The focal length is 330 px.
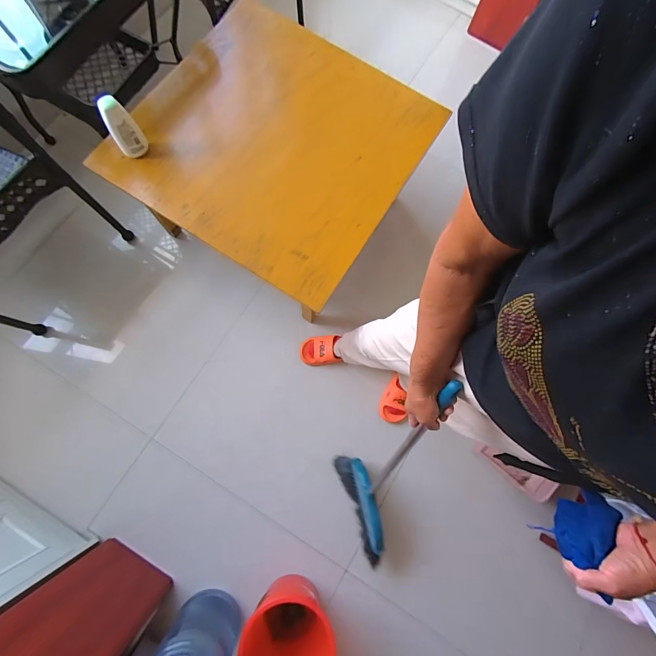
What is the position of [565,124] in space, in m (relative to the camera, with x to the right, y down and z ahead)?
(0.123, -0.105, 0.170)

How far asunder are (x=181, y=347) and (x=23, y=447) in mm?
590

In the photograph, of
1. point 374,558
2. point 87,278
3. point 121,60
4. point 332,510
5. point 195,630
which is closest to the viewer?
point 195,630

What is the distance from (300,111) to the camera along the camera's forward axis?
101.6cm

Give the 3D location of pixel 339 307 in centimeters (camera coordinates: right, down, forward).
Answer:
(4.4, -8.1, 127.9)

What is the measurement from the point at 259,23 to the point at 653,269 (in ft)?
4.528

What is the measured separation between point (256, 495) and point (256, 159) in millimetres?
1083

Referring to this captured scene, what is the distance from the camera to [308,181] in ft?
3.109

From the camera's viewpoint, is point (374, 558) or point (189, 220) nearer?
point (189, 220)

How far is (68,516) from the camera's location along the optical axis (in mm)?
1106

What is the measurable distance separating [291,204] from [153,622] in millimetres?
1306

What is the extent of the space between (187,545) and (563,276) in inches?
52.28

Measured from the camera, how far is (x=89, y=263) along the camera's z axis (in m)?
1.564

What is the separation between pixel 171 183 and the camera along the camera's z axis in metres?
0.936

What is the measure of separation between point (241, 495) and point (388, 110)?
4.431 feet

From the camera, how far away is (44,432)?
1123 mm

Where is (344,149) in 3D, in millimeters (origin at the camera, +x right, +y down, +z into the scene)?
(49, -523, 969)

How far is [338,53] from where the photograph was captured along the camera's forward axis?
1.097 m

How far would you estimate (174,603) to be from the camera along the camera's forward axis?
3.457 ft

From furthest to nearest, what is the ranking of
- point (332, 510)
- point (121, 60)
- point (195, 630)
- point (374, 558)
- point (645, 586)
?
1. point (121, 60)
2. point (332, 510)
3. point (374, 558)
4. point (195, 630)
5. point (645, 586)

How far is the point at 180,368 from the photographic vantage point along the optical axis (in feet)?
4.069

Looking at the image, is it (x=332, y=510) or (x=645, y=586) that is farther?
(x=332, y=510)

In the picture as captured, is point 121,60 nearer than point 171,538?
No
